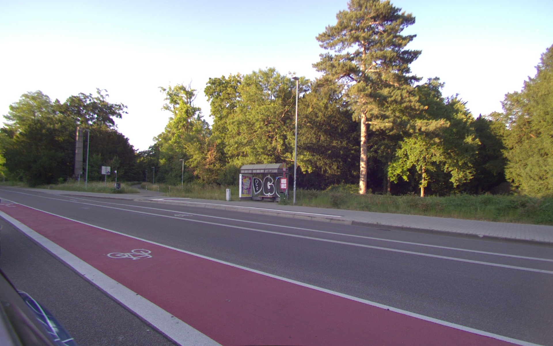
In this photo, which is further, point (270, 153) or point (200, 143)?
point (200, 143)

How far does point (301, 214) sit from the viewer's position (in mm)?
14476

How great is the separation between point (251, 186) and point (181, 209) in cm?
803

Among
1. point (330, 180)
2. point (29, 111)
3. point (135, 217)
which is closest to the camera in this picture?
point (135, 217)

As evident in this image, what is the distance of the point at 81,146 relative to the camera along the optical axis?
5700cm

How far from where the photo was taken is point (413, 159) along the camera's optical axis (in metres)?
38.1

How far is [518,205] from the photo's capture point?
1295cm

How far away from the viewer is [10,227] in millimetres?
9112

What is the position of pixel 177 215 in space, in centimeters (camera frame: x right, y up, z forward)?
(-460, -205, 1397)

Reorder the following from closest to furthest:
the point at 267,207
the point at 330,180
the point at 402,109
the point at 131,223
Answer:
the point at 131,223 < the point at 267,207 < the point at 402,109 < the point at 330,180

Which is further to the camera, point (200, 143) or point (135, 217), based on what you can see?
point (200, 143)

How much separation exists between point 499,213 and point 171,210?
1639 centimetres

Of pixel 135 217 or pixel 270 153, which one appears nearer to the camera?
pixel 135 217

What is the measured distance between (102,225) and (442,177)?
176 ft

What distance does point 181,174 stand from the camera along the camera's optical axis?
42.9 meters

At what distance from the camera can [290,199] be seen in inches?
889

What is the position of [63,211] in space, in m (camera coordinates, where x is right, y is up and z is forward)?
(-10.54, -1.94, 14.52)

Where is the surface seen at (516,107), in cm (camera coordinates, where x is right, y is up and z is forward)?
(3110, 792, 3661)

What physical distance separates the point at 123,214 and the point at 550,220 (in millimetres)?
18369

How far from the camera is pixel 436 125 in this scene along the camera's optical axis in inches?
1199

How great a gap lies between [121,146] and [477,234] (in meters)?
64.8

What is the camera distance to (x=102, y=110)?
61663 mm

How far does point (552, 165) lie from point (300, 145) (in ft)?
97.1
